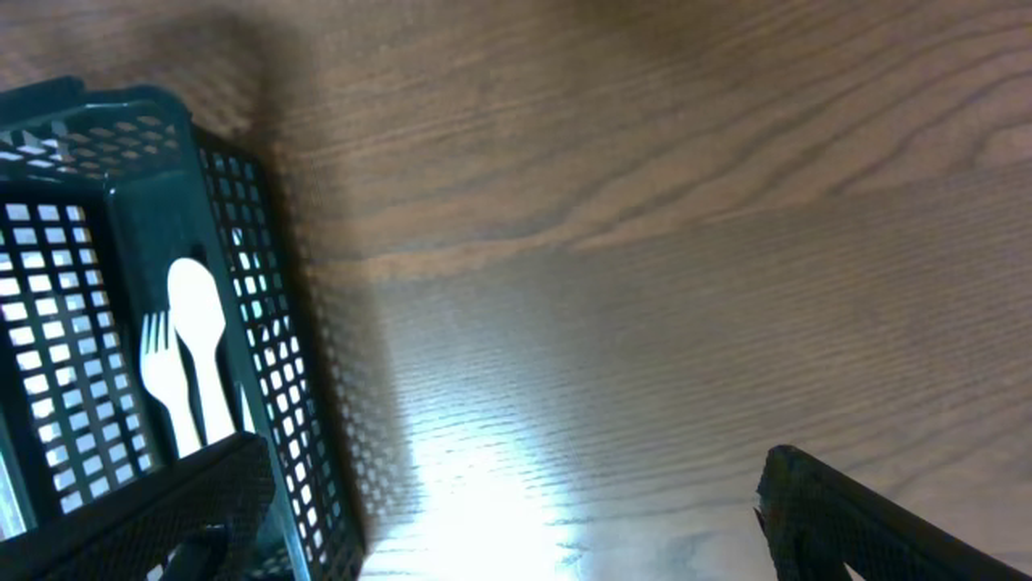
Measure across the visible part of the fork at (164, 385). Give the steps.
True size ~ 2.4 cm
Edges: (148, 390), (186, 380)
Size in the image = sqrt((186 - 148)**2 + (390 - 380)**2) = 39 px
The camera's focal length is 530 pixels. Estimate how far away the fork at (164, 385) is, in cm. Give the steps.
Distance from the camera = focal length * true size / size in the image = 530 * 2.4 / 39 = 32.6 cm
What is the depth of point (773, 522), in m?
0.090
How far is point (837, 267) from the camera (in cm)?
29.0
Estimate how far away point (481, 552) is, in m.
0.322
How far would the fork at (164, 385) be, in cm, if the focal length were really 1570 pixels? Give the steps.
Distance from the camera = focal length * true size / size in the image = 1570 * 2.4 / 39 = 96.6 cm
